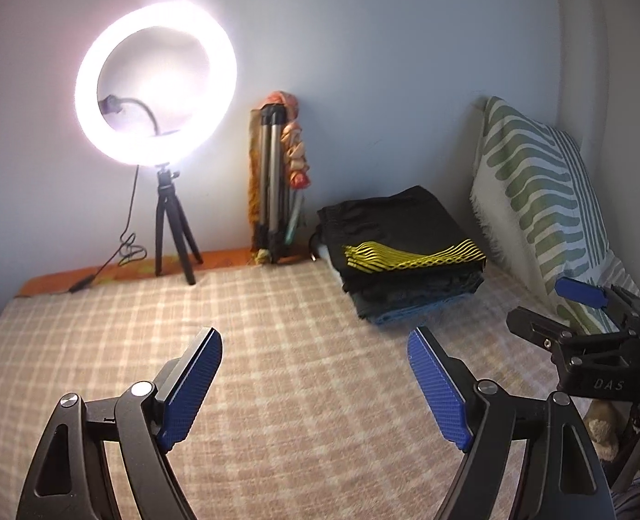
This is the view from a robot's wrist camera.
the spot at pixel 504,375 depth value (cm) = 33
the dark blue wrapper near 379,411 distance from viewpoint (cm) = Dark blue wrapper not visible
